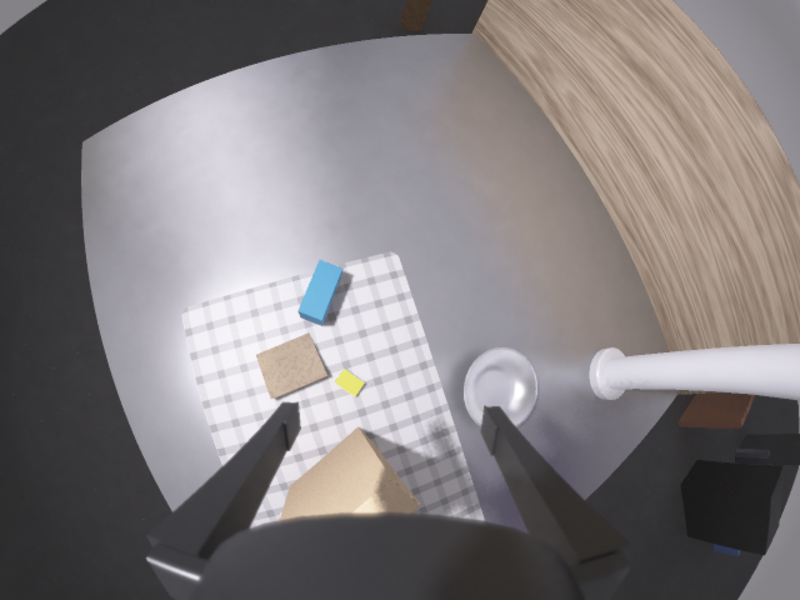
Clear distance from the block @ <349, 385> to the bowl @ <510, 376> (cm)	13 cm
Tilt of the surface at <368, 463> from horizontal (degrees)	90 deg
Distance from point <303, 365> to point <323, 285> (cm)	10 cm
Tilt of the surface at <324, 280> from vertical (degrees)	90 deg
